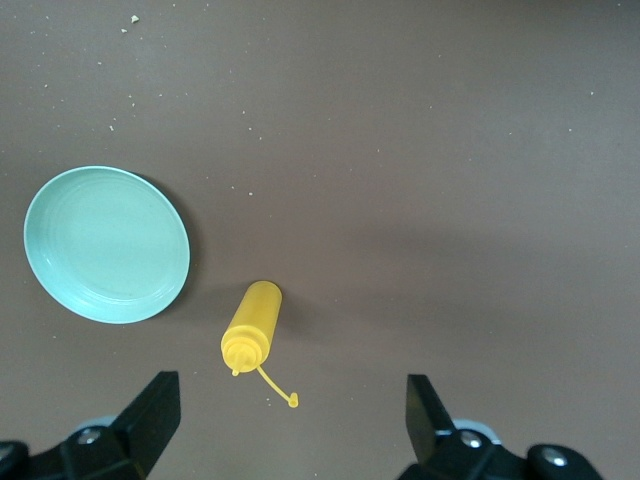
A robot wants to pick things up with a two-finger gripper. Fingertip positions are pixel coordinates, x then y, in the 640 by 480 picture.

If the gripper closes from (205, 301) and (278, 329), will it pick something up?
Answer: No

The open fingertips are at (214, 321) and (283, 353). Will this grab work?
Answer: Yes

